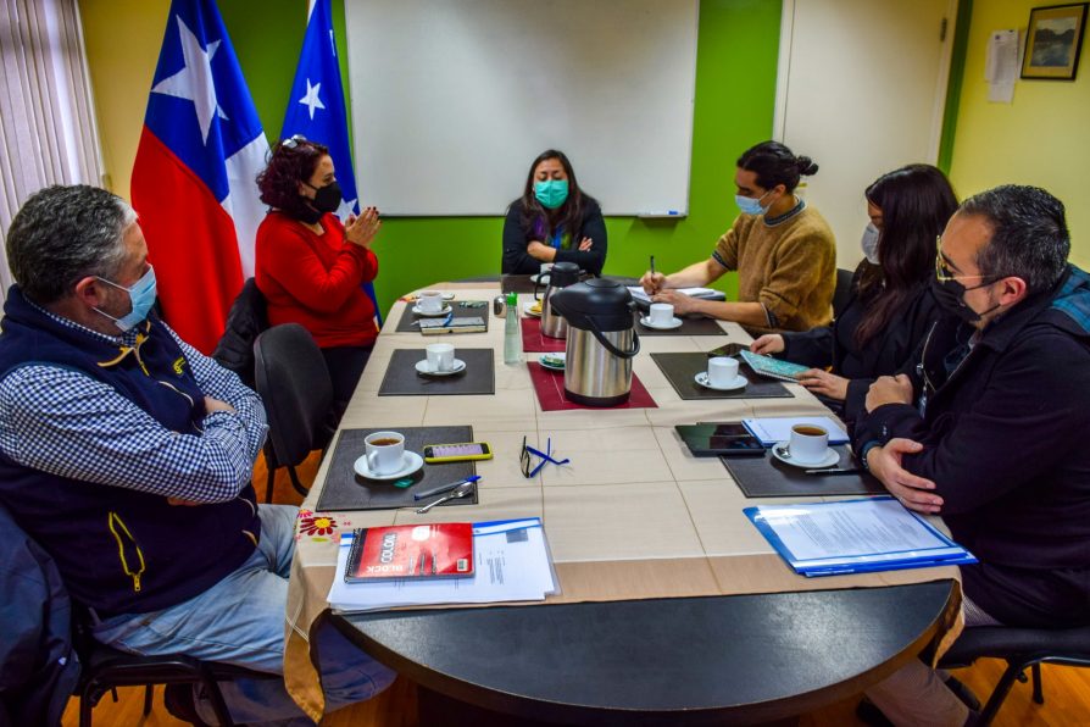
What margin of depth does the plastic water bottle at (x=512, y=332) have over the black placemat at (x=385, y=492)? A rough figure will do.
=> 88 centimeters.
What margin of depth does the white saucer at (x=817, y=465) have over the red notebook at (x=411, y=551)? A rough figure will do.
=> 33 centimeters.
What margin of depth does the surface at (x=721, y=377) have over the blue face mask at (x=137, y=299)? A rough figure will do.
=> 58 centimeters.
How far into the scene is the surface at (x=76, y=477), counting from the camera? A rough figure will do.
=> 206 centimeters.
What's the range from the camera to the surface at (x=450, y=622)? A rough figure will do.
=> 182 centimeters.
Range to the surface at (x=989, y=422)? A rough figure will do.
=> 208 centimeters.
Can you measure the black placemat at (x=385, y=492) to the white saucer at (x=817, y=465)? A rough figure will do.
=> 97 centimeters.
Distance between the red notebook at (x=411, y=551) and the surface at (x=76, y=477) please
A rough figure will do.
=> 71 centimeters.
